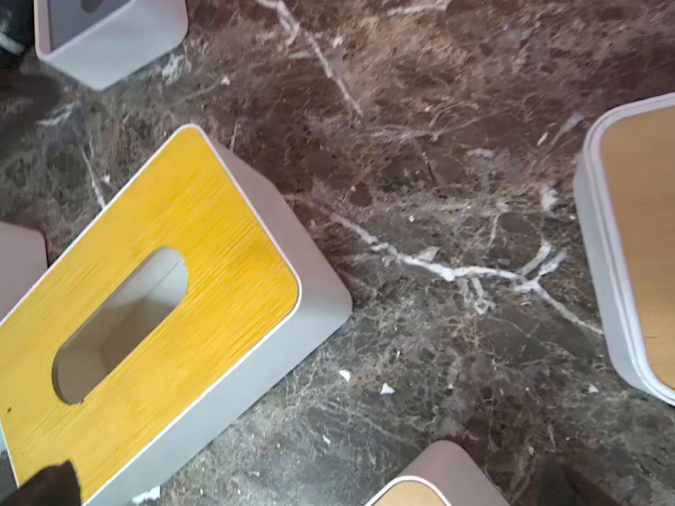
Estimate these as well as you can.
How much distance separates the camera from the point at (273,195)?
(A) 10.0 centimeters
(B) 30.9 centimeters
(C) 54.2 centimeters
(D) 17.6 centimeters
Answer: (B) 30.9 centimeters
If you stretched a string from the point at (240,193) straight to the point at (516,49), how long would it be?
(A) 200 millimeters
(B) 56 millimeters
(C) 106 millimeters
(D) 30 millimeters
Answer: (A) 200 millimeters
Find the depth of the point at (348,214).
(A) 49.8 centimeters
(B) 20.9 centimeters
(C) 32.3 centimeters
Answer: (C) 32.3 centimeters
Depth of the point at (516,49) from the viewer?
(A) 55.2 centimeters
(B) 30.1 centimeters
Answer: (B) 30.1 centimeters
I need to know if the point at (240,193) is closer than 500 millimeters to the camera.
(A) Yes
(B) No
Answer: (A) Yes
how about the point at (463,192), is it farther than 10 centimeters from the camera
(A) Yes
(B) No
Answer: (A) Yes
